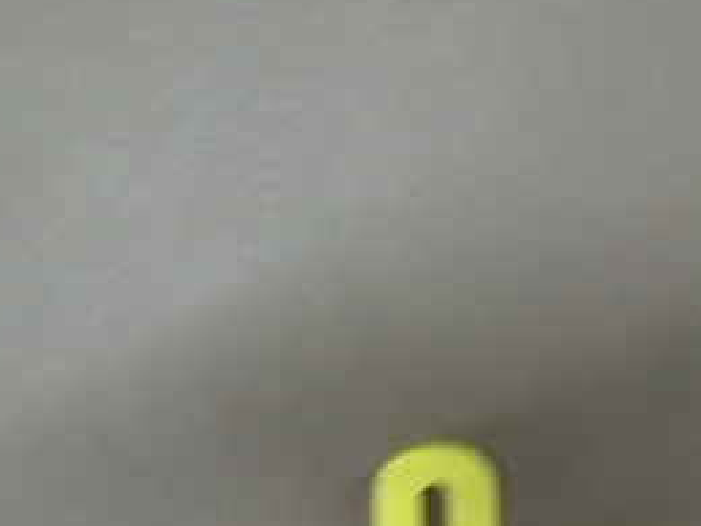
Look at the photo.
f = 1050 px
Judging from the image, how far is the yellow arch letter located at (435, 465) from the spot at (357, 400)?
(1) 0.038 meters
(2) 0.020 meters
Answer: 2
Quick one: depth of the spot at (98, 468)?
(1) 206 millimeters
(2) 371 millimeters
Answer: 1
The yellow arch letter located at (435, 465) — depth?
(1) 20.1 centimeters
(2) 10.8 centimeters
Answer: 1
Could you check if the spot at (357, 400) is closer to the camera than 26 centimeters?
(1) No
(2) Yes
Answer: 2
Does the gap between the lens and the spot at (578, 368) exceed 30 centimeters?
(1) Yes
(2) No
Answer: 2
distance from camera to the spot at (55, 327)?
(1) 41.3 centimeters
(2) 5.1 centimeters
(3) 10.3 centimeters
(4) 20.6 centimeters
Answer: 4
